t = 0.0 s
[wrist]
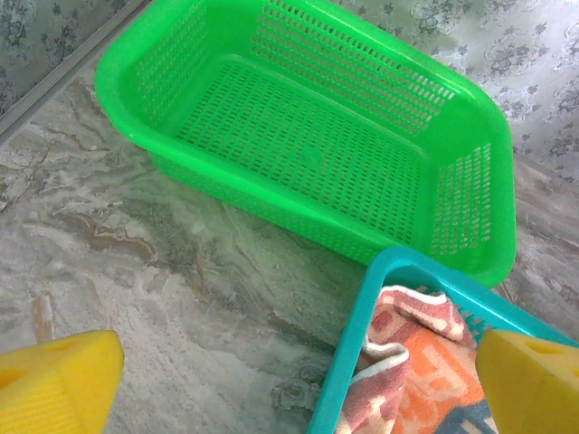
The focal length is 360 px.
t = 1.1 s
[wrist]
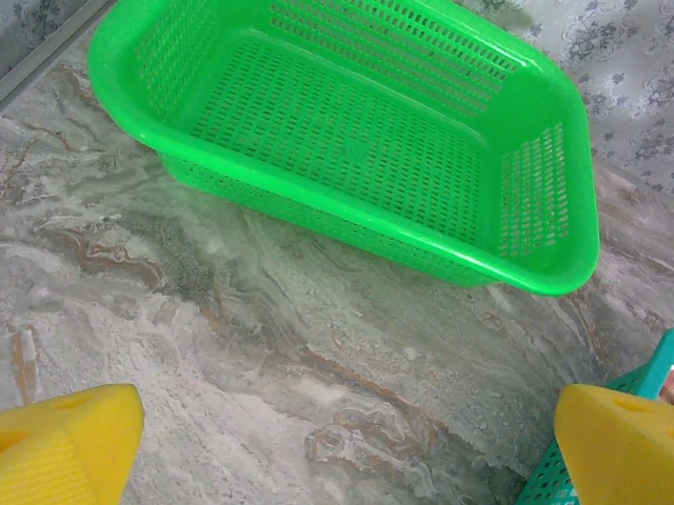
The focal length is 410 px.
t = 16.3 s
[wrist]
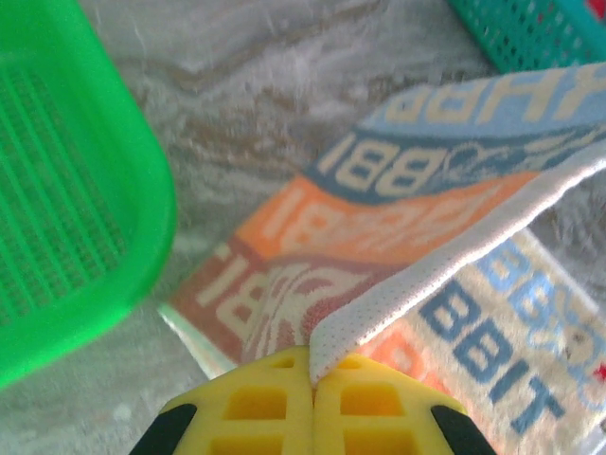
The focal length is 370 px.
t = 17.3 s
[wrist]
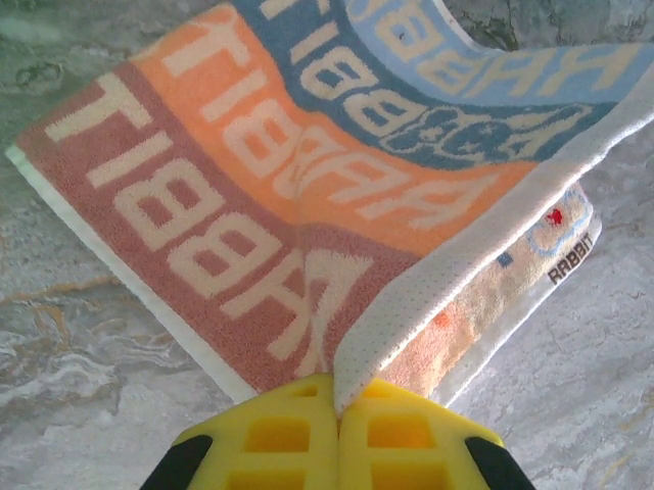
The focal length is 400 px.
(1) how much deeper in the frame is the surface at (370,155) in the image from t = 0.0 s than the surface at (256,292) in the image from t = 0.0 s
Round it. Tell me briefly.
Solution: 0.12 m.
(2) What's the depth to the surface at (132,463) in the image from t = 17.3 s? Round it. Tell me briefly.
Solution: I'd estimate 0.19 m.
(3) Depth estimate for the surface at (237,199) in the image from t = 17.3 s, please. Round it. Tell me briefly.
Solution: It's roughly 0.21 m from the lens.
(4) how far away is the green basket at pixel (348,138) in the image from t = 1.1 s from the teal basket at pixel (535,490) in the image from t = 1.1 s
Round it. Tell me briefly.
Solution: 0.33 m
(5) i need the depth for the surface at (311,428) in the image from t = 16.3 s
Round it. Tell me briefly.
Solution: It's 0.06 m away.
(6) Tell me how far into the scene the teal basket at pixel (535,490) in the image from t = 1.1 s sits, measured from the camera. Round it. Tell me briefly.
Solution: The depth is 0.30 m.
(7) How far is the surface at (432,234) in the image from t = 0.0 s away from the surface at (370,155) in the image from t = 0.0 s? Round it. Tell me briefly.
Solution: Just about 0.12 m.
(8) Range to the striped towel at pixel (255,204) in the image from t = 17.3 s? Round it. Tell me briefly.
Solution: It's about 0.21 m away.
